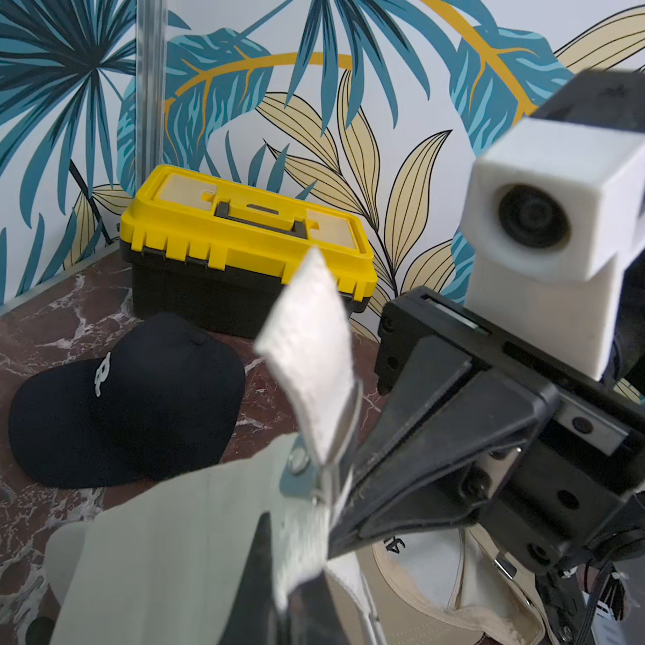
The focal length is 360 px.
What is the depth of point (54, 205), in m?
0.56
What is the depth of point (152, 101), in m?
0.64
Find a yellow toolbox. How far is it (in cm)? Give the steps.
Pixel: (215, 238)
Edges: (120, 233), (375, 285)
Size in pixels = sqrt((375 - 120)^2 + (285 - 233)^2) = 260 px
Physical size: about 34.8 cm
Depth = focal length * physical size / size in pixels = 360 * 34.8 / 260 = 48.2 cm
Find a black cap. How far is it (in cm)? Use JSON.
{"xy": [133, 415], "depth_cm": 35.8}
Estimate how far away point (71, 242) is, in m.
0.62
